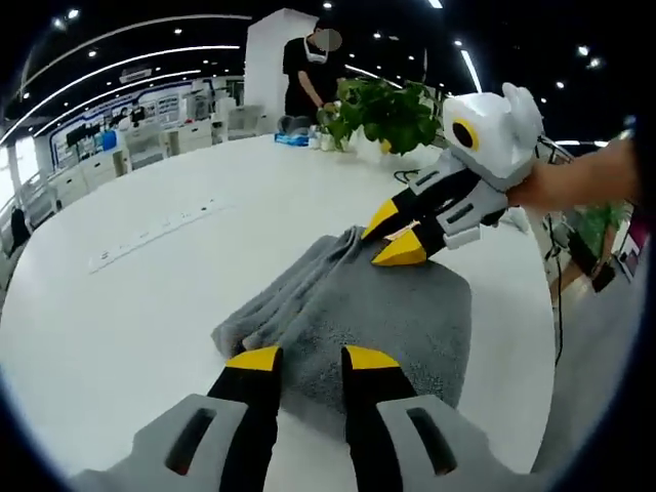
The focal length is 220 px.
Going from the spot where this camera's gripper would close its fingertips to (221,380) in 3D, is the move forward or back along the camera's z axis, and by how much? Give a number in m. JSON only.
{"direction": "back", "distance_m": 0.054}

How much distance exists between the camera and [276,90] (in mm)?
2315

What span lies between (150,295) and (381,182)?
0.507m

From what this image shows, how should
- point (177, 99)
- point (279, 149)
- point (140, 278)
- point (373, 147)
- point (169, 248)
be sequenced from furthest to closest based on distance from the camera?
point (177, 99) → point (279, 149) → point (373, 147) → point (169, 248) → point (140, 278)

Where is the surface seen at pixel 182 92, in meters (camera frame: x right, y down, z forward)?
(-4.069, -4.609, 4.126)

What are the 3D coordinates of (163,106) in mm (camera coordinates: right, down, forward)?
(-4511, -4101, 3911)

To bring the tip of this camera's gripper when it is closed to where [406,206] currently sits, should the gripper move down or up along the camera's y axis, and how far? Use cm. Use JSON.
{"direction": "up", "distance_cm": 9.1}

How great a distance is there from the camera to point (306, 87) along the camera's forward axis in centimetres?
114.8

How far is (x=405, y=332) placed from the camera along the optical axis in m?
0.135

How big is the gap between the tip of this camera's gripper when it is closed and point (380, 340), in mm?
43

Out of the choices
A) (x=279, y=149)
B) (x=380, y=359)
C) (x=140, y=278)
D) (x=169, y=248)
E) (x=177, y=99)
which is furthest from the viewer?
(x=177, y=99)

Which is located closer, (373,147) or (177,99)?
(373,147)

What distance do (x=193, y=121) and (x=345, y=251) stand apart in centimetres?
282.1

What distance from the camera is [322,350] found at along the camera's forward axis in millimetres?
125

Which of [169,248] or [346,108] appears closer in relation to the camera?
[169,248]

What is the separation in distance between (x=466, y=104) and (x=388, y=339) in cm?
18.5

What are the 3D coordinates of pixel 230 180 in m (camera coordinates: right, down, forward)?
(-0.206, -0.155, 0.444)

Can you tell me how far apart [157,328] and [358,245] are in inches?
8.50

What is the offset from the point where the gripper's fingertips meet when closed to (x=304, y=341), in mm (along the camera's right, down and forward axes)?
(-8, 8, 5)

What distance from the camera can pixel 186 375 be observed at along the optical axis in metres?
0.130

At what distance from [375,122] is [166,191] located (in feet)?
1.846

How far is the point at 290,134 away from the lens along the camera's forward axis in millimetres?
748

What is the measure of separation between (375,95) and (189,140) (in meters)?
2.258

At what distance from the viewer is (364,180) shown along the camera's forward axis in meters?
0.491

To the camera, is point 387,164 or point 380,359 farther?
point 387,164

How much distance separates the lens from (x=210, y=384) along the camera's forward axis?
0.129 m

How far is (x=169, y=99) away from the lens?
12.959 ft
